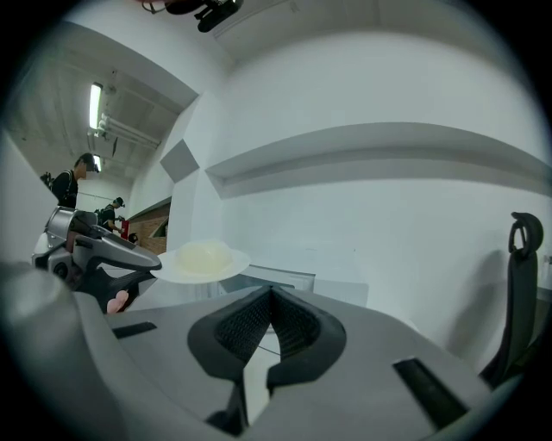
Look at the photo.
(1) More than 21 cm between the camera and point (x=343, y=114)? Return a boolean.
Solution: true
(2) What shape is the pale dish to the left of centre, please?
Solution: The pale dish is round.
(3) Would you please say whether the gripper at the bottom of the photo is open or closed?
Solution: It is slightly open.
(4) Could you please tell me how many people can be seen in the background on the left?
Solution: Two people can be seen in the background on the left.
